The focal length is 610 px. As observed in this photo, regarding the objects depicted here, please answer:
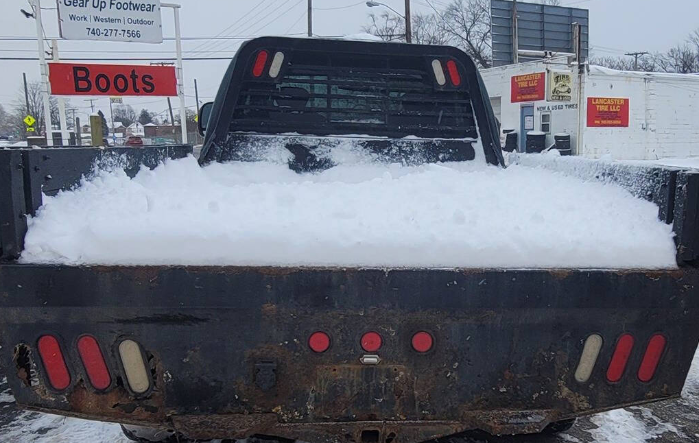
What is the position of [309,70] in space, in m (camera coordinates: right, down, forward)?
(-0.24, -0.88, 3.55)

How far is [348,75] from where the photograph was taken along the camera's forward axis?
11.9 ft

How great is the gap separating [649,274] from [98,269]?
5.65 feet

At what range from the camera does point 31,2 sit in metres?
13.2

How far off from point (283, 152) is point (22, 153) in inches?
66.8

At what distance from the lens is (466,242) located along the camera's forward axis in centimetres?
194

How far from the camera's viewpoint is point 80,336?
6.23 feet

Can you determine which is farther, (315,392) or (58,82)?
(58,82)

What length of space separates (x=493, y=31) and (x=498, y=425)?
124 feet

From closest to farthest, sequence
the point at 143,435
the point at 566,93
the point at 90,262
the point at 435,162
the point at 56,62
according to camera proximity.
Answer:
the point at 90,262, the point at 143,435, the point at 435,162, the point at 56,62, the point at 566,93

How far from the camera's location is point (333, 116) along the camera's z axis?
365 cm

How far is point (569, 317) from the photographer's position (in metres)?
1.95

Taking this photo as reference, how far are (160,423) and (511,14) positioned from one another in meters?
38.7

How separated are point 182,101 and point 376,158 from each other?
420 inches

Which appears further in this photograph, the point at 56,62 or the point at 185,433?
the point at 56,62

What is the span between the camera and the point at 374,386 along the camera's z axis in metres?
2.00

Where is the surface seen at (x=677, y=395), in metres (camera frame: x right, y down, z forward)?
(1.17, 0.62, 2.17)

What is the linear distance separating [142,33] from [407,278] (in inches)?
517

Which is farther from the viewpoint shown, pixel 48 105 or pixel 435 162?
pixel 48 105

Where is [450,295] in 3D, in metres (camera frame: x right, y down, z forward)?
(0.31, 0.23, 1.89)

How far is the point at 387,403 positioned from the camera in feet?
6.61

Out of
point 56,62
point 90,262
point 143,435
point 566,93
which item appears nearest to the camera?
point 90,262

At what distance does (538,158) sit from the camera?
145 inches
